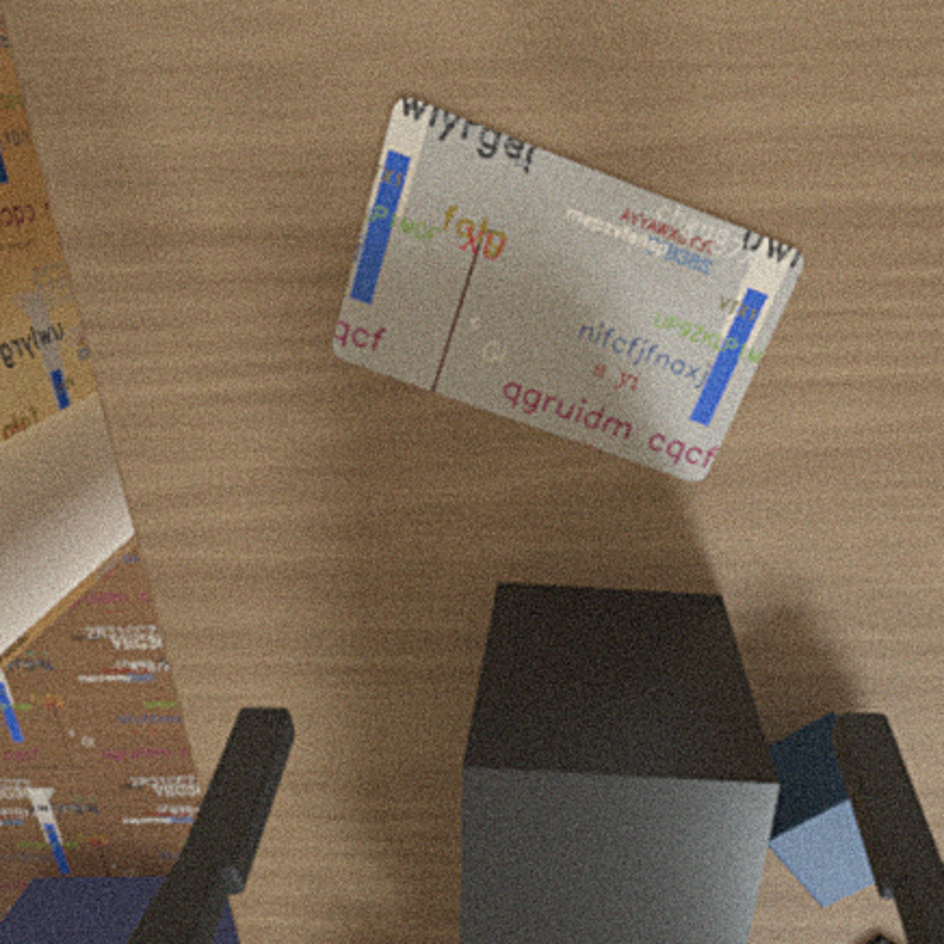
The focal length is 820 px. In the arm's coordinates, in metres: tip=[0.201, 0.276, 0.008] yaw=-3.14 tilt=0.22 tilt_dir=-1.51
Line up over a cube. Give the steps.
Cube: pixel (817, 815)
Spot straight below the gripper: (569, 563)
Gap right in the image ≈ 0.058 m
Gap up in the image ≈ -0.049 m
Image right, in the arm's axes = (cos(yaw), sin(yaw)) = (cos(-3.14), sin(-3.14)) = (-1.000, -0.002)
Image up, in the arm's axes = (-sin(yaw), cos(yaw)) = (0.002, -1.000)
Move = gap right · image right + gap up · image up = 0.058 · (-1.000, -0.002) + (-0.049) · (0.002, -1.000) = (-0.058, 0.049) m
Target = tip + move = (0.201, 0.276) + (-0.058, 0.049) = (0.143, 0.325) m
Distance to move = √((-0.058)² + 0.049²) = 0.076 m
Lined up before moving (within 0.02 m)? 0.076 ≥ 0.02, so no
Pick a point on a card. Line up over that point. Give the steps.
Card: pixel (557, 293)
Spot straight below the gripper: (569, 563)
Gap right in the image ≈ -0.003 m
Gap up in the image ≈ 0.063 m
Image right, in the arm's axes = (cos(yaw), sin(yaw)) = (cos(-3.14), sin(-3.14)) = (-1.000, -0.002)
Image up, in the arm's axes = (-sin(yaw), cos(yaw)) = (0.002, -1.000)
Move = gap right · image right + gap up · image up = -0.003 · (-1.000, -0.002) + 0.063 · (0.002, -1.000) = (0.003, -0.063) m
Target = tip + move = (0.201, 0.276) + (0.003, -0.063) = (0.204, 0.213) m
Distance to move = √(0.003² + (-0.063)²) = 0.063 m
Lined up before moving (within 0.02 m)? 0.063 ≥ 0.02, so no
